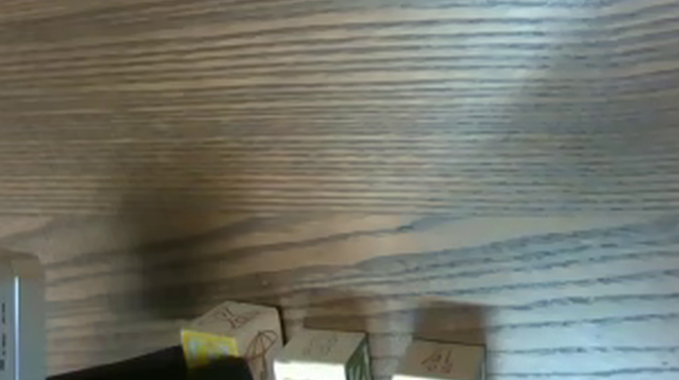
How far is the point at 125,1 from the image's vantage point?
0.978ft

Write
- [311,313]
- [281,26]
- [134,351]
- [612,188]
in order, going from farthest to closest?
[134,351] → [311,313] → [281,26] → [612,188]

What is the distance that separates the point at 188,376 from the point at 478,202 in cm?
12.6

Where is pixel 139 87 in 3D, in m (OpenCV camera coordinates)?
(-0.084, -0.043, 0.308)

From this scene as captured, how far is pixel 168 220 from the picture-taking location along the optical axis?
12.73 inches

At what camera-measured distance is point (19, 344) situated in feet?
0.683

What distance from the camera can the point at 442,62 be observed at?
262 mm

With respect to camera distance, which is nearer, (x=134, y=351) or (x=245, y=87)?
(x=245, y=87)

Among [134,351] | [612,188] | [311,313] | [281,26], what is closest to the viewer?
[612,188]

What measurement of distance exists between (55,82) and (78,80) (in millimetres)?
13

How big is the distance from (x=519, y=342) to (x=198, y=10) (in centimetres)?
17.9

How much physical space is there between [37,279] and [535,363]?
183 millimetres

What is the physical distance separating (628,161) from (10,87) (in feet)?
0.860

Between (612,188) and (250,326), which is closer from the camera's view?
(612,188)

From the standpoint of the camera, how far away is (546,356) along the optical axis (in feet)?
0.920

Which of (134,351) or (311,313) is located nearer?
(311,313)

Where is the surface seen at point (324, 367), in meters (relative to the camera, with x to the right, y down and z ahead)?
(-0.006, 0.069, 0.281)

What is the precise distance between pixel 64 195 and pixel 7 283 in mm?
141

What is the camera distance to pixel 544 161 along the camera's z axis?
26.0 centimetres

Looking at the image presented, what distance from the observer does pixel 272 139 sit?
0.294m

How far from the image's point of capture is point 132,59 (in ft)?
1.003

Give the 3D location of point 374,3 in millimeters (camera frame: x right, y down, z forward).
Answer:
(12, -66, 264)

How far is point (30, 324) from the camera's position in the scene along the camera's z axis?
21.1 centimetres
